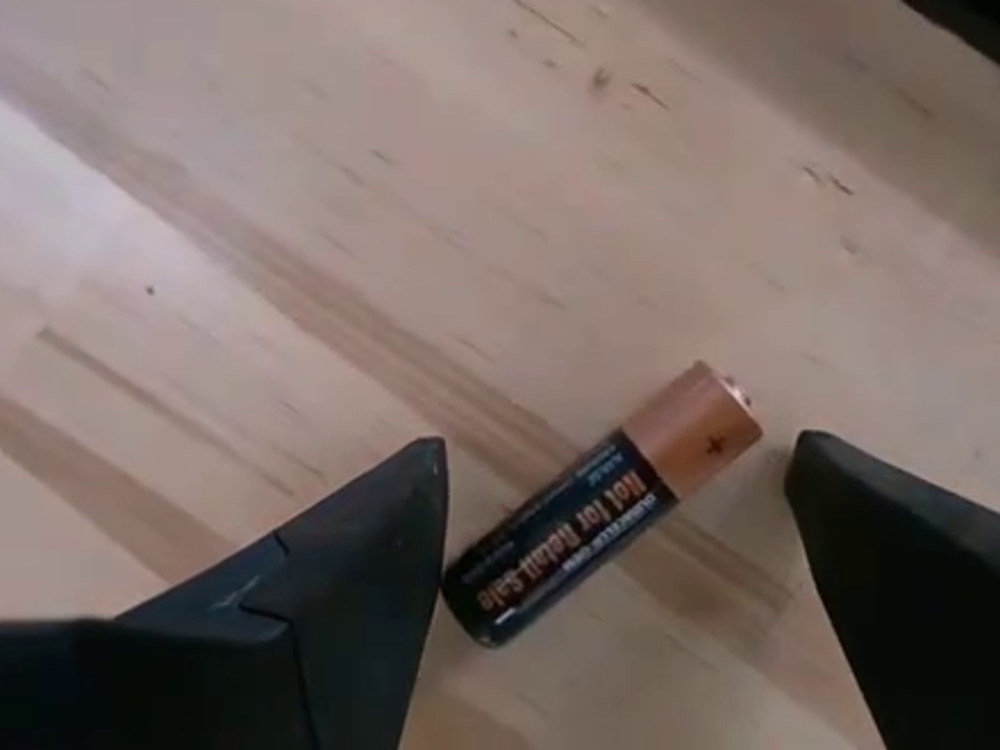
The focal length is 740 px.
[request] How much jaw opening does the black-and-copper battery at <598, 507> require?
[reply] 1.4 cm.
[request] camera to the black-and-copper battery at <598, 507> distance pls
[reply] 10.4 cm.
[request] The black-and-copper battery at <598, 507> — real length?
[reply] 5.2 cm.
